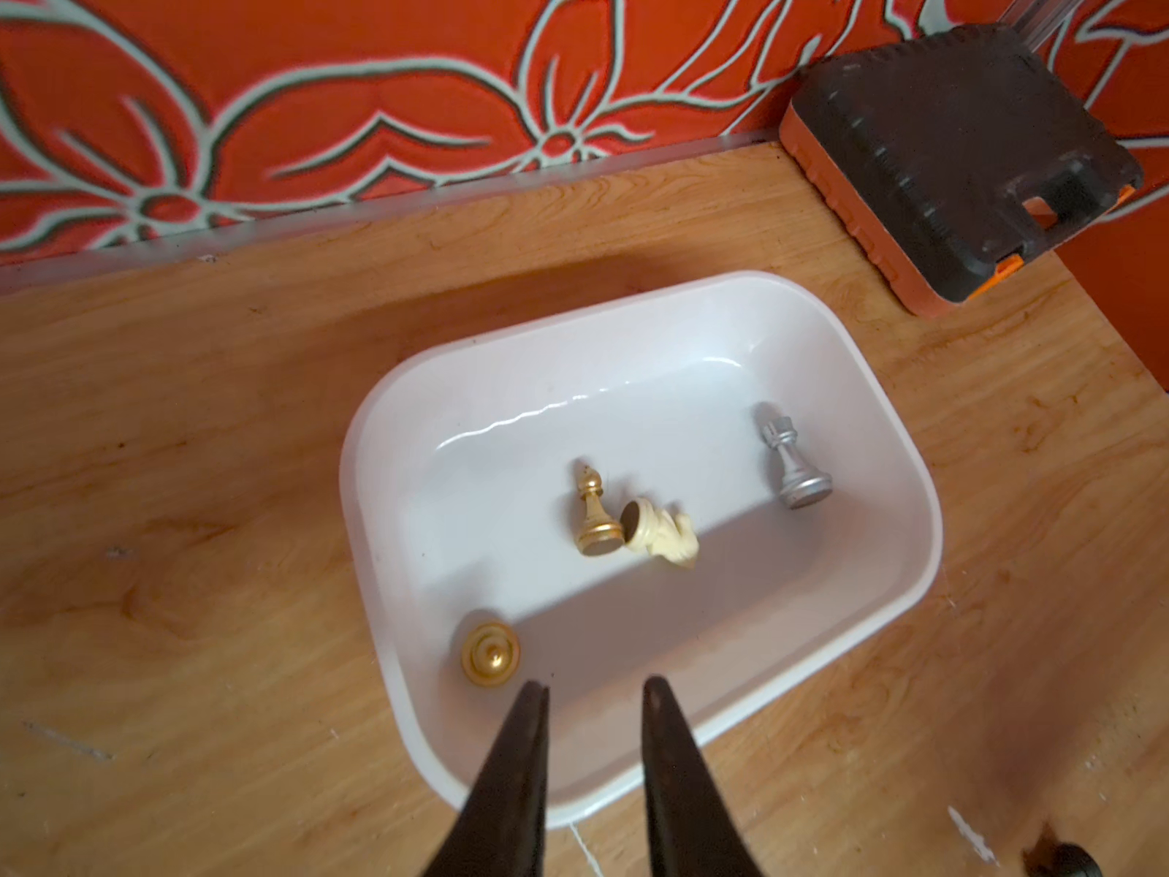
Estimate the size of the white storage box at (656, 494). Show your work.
Physical span ≈ 24.7 cm
Opposite edges: (377, 660), (869, 368)
Span in the image = √((869 - 377)² + (660 - 368)²) = 572 px
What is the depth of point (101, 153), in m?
0.229
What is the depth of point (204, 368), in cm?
23.9
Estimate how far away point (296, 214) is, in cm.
29.7
